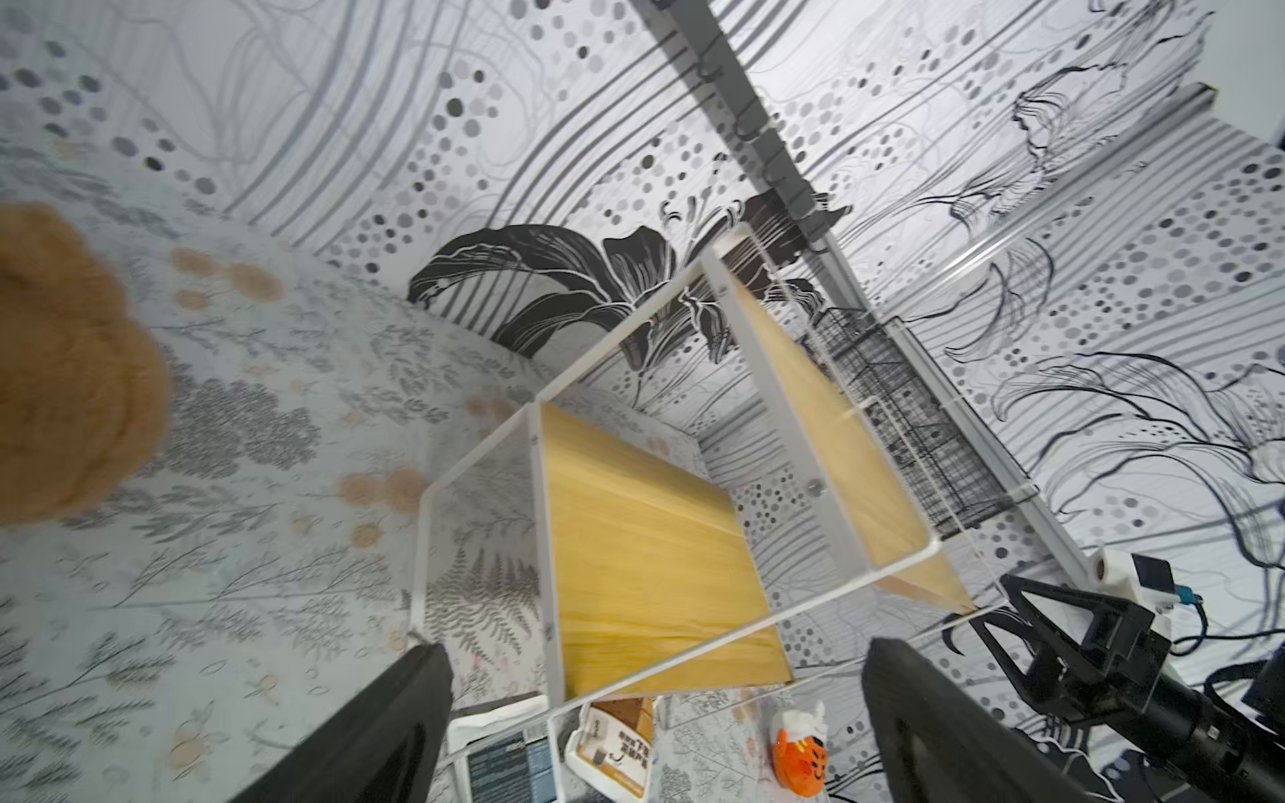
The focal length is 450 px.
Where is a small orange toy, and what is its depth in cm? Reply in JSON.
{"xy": [800, 757], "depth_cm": 59.1}
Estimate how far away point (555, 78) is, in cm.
43.1
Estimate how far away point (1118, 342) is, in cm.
67.0
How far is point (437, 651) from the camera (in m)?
0.097
